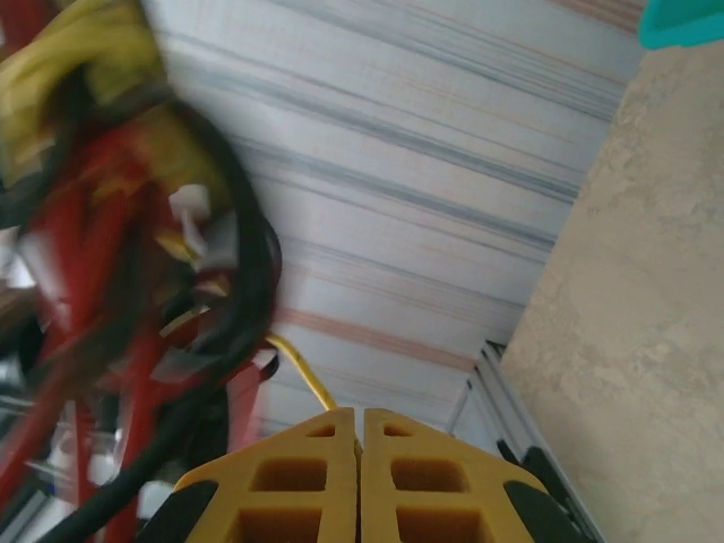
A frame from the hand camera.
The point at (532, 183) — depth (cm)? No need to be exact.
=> ~62 cm
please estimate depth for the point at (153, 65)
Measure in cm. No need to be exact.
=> ~14 cm
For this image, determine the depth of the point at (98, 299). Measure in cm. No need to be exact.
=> ~16 cm
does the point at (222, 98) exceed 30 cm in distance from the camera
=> yes
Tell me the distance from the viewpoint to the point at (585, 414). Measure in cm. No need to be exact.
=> ~44 cm
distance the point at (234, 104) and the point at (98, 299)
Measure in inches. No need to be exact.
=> ~19 in
